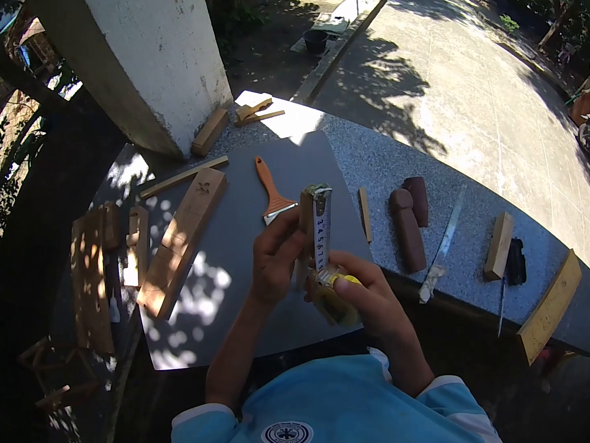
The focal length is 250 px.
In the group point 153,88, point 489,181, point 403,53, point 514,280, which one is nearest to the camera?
point 153,88

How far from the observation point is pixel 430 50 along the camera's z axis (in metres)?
2.07

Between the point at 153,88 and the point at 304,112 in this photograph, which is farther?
the point at 304,112

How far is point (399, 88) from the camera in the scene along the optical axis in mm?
1815

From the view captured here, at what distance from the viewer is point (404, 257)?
1.413 ft

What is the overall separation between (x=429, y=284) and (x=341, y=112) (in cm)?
158.1

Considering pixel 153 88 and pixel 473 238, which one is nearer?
pixel 153 88

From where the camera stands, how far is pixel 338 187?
0.47 meters

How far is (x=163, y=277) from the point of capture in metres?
0.39

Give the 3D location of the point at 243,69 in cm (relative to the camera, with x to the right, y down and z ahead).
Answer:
(-50.1, -146.2, 204.4)

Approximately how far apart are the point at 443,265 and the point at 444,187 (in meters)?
0.18

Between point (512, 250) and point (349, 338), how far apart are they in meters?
0.46

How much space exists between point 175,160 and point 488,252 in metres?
0.76

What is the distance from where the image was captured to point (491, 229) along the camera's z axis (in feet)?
1.51

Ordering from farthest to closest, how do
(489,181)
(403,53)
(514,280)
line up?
(403,53) → (489,181) → (514,280)

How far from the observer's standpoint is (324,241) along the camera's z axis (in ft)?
0.74

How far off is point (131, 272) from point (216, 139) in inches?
13.71

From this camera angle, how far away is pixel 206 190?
44.3 cm

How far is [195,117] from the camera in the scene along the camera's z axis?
0.47 m

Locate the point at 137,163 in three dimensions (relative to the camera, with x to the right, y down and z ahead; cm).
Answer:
(-40.6, -15.0, 53.5)

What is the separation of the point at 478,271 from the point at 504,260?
0.228ft

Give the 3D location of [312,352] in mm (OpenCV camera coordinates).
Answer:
(28, 219, 376)
